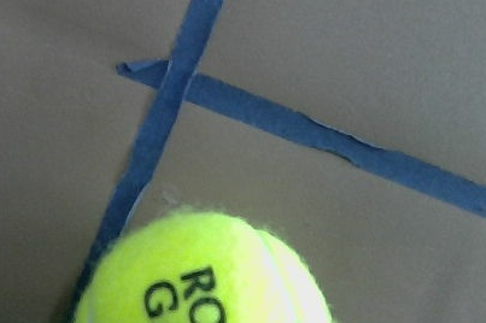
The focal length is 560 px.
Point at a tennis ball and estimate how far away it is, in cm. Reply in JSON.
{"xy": [195, 299], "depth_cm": 12.5}
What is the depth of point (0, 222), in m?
0.178
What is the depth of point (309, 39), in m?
0.182
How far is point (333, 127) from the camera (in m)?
0.184
